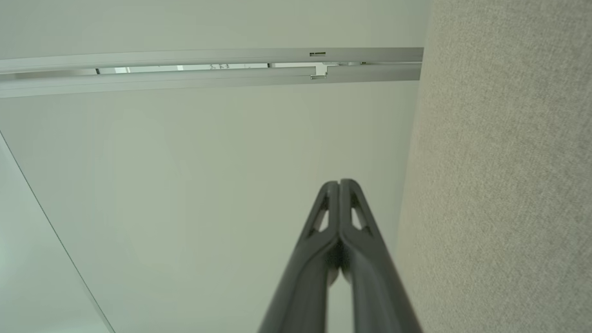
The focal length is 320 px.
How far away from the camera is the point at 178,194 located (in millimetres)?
756

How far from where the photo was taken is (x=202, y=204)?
77.1cm

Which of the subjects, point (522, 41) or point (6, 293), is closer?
point (522, 41)

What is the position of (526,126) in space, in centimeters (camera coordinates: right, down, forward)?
(13.5, -2.3, 17.2)

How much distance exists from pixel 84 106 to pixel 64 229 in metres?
0.324

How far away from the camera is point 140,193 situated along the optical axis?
75.4cm

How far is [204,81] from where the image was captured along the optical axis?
0.635m

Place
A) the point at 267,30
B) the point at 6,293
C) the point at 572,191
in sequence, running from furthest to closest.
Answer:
the point at 6,293 > the point at 267,30 > the point at 572,191

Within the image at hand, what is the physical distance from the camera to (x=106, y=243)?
81.5cm

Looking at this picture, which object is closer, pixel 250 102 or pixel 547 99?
pixel 547 99

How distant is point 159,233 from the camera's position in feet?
2.640

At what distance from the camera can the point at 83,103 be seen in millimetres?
662

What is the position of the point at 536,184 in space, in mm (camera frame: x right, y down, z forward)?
(137, 11, 166)

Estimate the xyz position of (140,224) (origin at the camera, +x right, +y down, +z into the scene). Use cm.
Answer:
(-36.9, 13.9, 79.2)

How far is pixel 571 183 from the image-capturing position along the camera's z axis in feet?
0.465

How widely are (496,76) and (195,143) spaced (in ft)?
1.999

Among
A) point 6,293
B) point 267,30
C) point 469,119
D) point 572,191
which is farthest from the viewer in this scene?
point 6,293

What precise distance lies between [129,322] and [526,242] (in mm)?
1066

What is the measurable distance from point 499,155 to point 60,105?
769 millimetres

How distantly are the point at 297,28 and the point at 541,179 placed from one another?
53.3 cm

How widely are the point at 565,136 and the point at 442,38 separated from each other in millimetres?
183

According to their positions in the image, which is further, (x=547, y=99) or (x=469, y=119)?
(x=469, y=119)

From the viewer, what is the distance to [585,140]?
0.133 m
